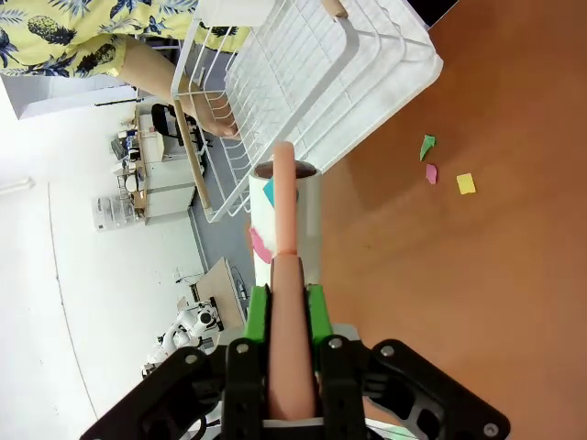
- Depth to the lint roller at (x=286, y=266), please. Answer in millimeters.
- 173 mm
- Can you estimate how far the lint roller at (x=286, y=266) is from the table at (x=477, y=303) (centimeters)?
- 34.8 cm
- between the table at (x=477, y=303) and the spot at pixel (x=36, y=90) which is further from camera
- the spot at pixel (x=36, y=90)
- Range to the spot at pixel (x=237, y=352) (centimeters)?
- 11.3 cm
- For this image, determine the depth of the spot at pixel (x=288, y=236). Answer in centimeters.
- 18.5 cm
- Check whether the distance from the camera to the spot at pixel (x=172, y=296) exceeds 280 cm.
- yes
